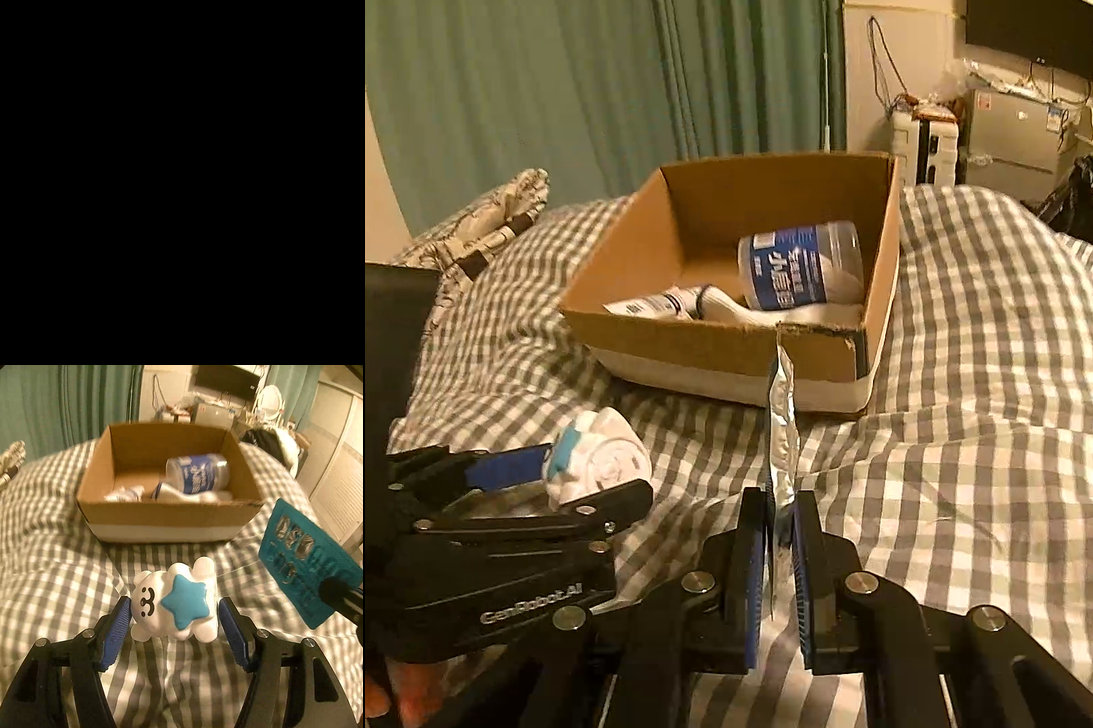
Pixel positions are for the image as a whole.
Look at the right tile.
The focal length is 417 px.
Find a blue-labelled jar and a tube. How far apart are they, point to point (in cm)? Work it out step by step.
Blue-labelled jar: pixel (801, 265), depth ≈ 28.5 cm
Tube: pixel (656, 303), depth ≈ 31.0 cm
Offset across the image ≈ 11.3 cm
Depth offset = 31.0 - 28.5 = 2.5 cm
Distance = sqrt(offset across the image^2 + depth offset^2) = sqrt(11.3^2 + 2.5^2) = 11.6 cm
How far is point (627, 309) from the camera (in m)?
0.292
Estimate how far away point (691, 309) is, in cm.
33.3
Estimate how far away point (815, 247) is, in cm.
28.2
